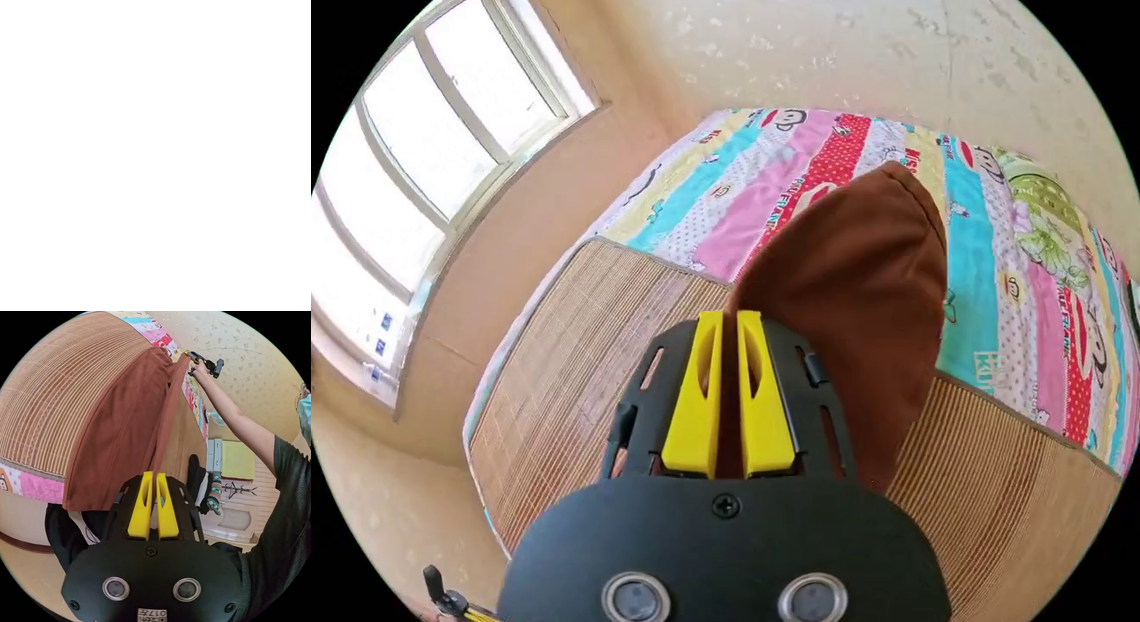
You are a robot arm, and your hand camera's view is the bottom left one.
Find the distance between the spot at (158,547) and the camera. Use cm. Approximately 4.4cm.
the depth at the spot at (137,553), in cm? Approximately 4.1cm.
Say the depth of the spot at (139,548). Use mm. Approximately 43mm.
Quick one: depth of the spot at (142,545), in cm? Approximately 4.5cm.
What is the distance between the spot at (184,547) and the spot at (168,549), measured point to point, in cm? Approximately 0.9cm.
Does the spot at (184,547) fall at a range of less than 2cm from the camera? No.
